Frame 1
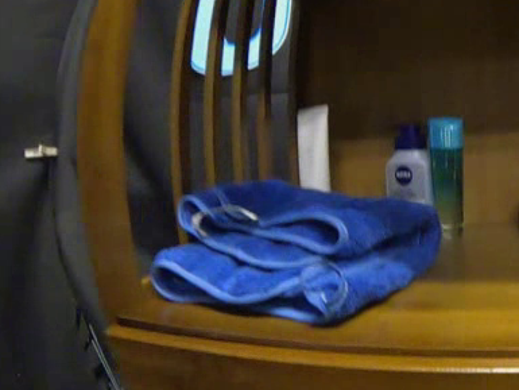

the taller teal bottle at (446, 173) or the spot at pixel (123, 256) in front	the spot at pixel (123, 256)
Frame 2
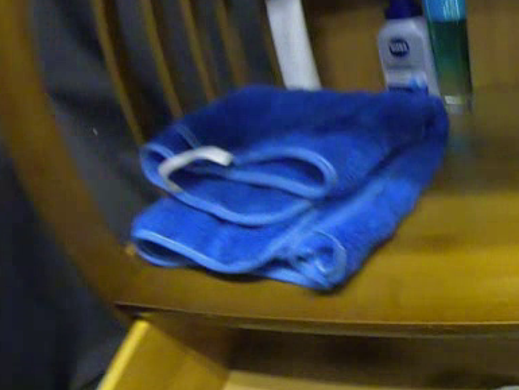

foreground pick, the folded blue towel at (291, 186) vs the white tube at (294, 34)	the folded blue towel
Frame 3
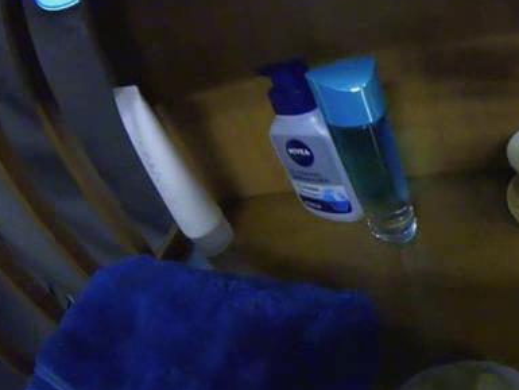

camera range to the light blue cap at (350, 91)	21.5 centimeters
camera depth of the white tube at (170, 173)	32.6 centimeters
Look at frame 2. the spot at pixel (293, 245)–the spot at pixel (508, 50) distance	34.1 centimeters
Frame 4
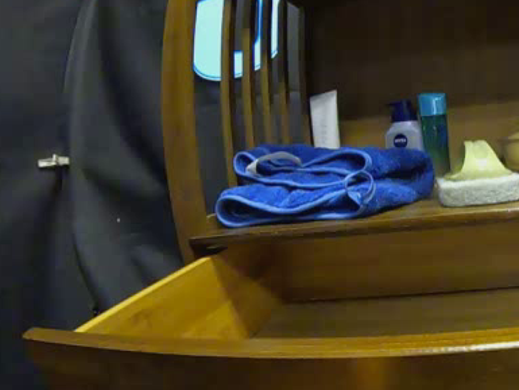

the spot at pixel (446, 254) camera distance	38.4 centimeters
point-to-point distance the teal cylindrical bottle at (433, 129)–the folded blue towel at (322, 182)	24.5 centimeters
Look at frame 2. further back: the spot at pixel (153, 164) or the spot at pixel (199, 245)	the spot at pixel (153, 164)
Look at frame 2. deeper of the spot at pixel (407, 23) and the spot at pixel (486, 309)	the spot at pixel (407, 23)
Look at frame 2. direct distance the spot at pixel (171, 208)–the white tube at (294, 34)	23.8 centimeters
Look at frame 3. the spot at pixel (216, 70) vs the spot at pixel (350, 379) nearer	the spot at pixel (350, 379)
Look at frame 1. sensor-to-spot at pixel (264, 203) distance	37.9 centimeters
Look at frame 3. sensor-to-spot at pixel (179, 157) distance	32.7 centimeters
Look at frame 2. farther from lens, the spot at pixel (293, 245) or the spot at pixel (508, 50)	the spot at pixel (508, 50)
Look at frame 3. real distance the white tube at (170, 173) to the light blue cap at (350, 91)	16.2 centimeters
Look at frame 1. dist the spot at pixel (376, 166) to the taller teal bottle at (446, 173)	13.2 centimeters
